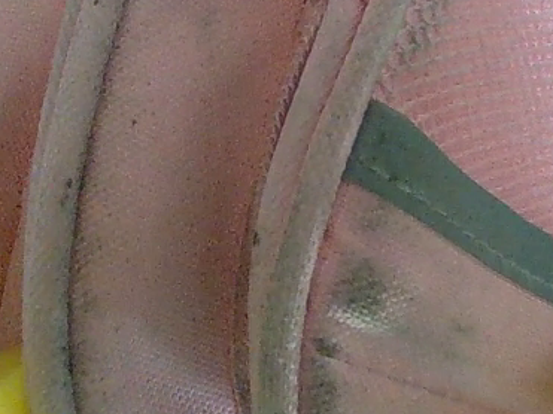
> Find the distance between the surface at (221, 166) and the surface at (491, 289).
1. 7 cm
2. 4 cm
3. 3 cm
2
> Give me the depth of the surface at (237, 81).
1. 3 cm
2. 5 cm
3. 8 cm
3
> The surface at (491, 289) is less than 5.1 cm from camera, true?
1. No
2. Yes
1
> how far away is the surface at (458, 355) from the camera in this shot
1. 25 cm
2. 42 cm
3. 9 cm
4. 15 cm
3
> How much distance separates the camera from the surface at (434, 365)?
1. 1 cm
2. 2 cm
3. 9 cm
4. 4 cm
3
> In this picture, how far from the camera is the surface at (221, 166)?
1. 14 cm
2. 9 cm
2
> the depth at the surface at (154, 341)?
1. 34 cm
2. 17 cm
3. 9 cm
3
